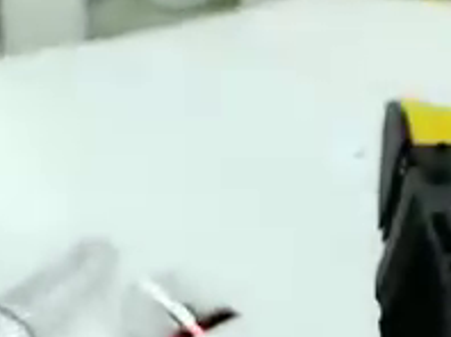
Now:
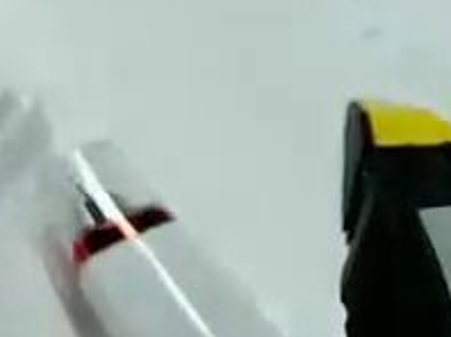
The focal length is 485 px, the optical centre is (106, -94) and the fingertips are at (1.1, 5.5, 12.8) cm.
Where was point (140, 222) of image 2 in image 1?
[209, 321]
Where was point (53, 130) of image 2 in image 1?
[126, 261]
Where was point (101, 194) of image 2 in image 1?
[175, 305]
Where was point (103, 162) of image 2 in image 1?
[174, 281]
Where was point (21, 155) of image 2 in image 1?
[102, 282]
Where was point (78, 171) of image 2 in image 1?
[151, 290]
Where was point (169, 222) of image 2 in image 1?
[236, 318]
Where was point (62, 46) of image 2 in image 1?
[117, 200]
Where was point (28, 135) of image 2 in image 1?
[106, 266]
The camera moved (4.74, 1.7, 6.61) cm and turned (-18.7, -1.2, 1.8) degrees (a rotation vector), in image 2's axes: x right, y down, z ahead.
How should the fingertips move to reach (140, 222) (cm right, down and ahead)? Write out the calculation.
Same point in image 1: (209, 321)
Lens distortion: too large to triangulate
Depth: about 13.4 cm
Right of the camera: about 1.1 cm
Down from the camera: about 10.3 cm
From the fingertips = (right, down, depth) - fingertips = (1.1, 10.3, 13.4) - (1.1, 5.5, 12.8) = (0.0, 4.8, 0.6) cm
Between the fingers? no
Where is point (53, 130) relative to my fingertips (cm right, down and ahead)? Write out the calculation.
Same point in image 1: (126, 261)
Lens distortion: too large to triangulate
Depth: about 22.5 cm
Right of the camera: about -2.7 cm
Down from the camera: about 11.4 cm
From the fingertips = (right, down, depth) - fingertips = (-2.7, 11.4, 22.5) - (1.1, 5.5, 12.8) = (-3.8, 5.9, 9.7) cm
Between the fingers? no
